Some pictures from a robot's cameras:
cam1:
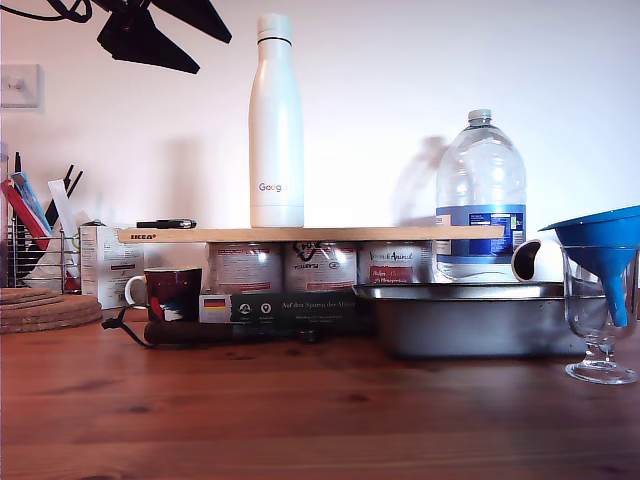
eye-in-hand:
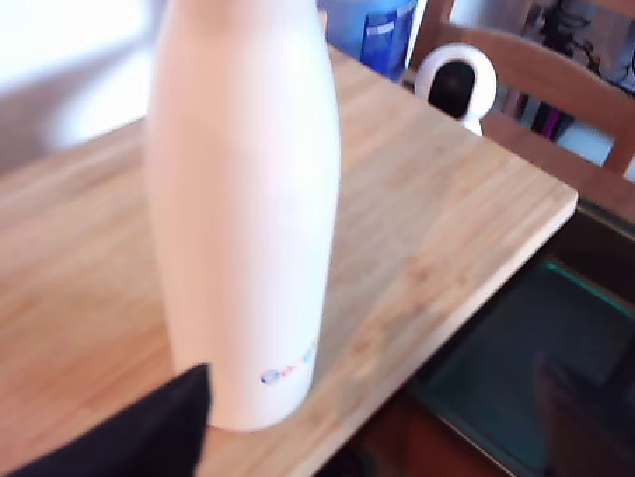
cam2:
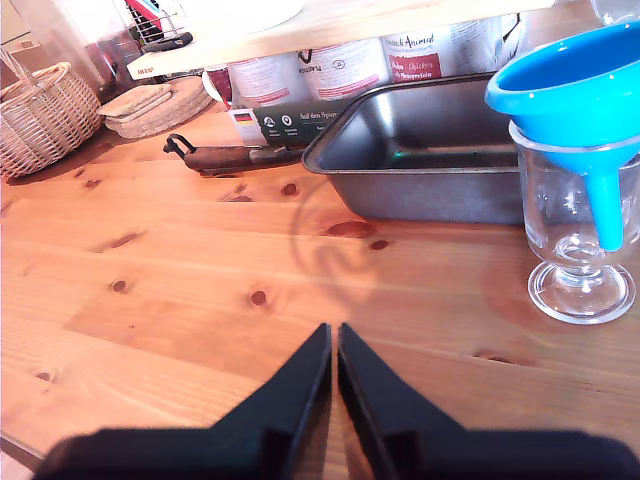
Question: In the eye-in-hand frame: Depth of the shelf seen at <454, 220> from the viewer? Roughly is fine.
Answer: about 42 cm

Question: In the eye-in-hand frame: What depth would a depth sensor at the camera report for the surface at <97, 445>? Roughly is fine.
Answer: about 10 cm

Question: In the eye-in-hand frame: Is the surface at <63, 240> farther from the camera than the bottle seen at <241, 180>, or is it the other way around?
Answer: the surface at <63, 240>

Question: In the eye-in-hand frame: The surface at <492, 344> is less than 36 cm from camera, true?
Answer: no

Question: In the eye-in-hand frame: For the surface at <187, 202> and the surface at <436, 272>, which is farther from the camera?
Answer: the surface at <436, 272>

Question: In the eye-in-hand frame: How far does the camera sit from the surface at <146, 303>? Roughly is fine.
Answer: about 36 cm

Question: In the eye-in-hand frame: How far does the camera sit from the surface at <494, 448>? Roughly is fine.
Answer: about 39 cm

